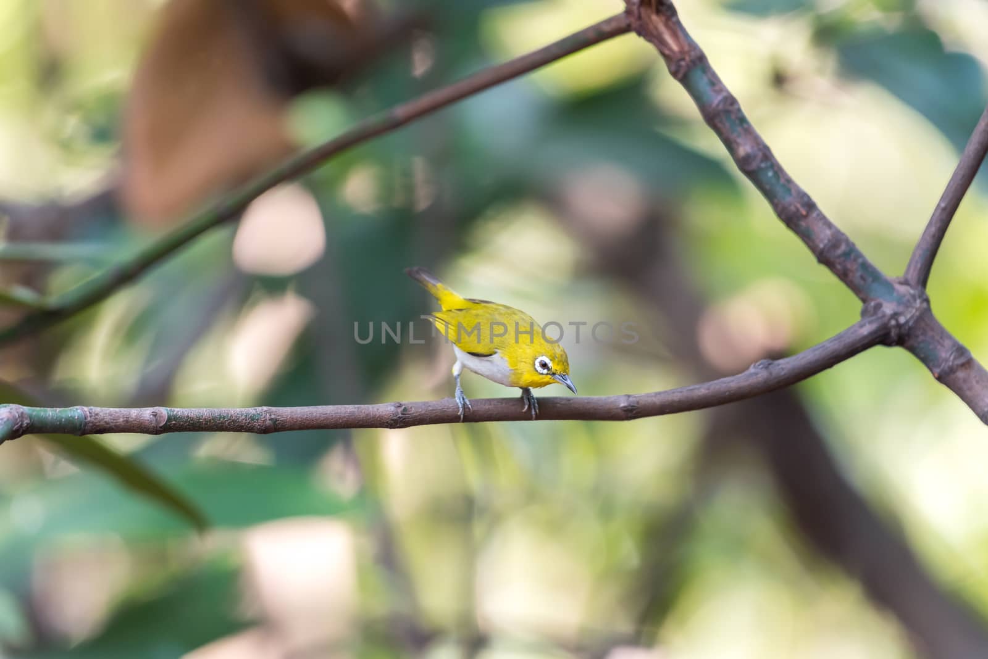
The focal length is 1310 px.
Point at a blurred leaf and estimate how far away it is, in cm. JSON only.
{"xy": [129, 474], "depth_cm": 67.1}
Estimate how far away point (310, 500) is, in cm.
92.5
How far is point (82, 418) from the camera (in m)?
0.53
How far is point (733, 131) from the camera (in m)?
0.61
